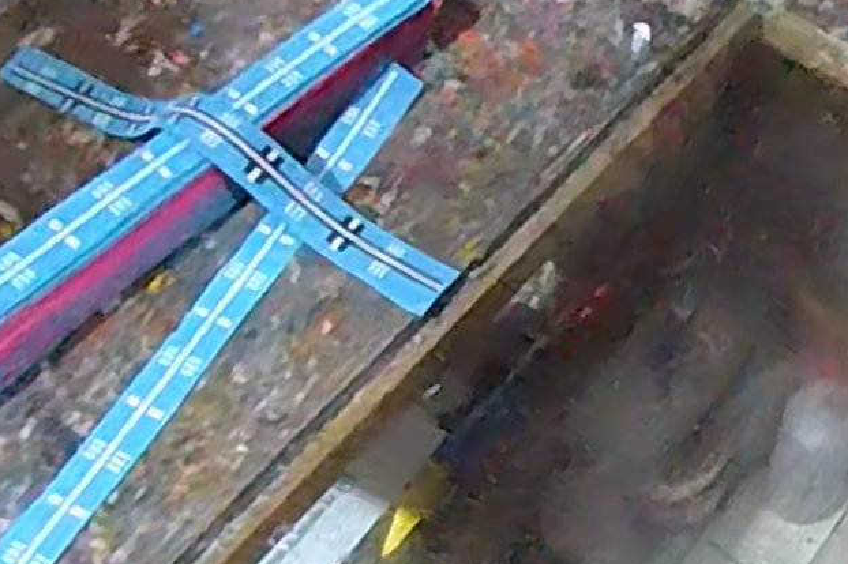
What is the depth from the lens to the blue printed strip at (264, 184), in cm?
63.8
